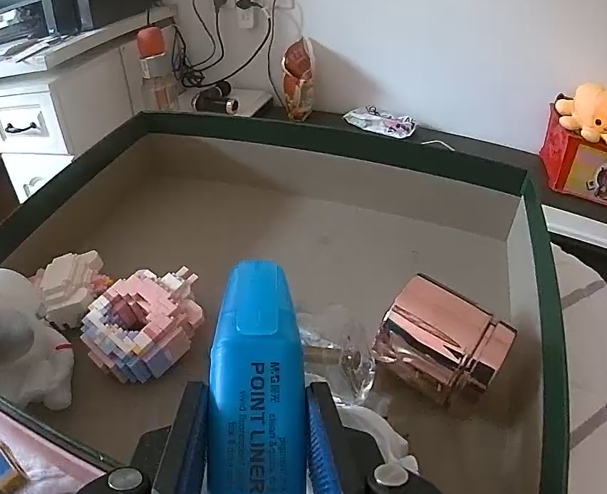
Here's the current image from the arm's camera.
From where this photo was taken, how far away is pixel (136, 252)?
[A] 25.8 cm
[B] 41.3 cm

[A] 25.8 cm

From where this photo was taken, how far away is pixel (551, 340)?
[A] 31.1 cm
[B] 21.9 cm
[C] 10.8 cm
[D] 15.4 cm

[D] 15.4 cm

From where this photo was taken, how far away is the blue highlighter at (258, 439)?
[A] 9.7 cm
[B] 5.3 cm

[A] 9.7 cm

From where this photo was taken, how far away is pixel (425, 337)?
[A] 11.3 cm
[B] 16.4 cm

[B] 16.4 cm

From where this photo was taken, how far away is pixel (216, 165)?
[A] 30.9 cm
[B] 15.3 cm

[A] 30.9 cm

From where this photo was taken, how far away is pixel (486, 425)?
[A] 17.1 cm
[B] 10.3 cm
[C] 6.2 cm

[A] 17.1 cm

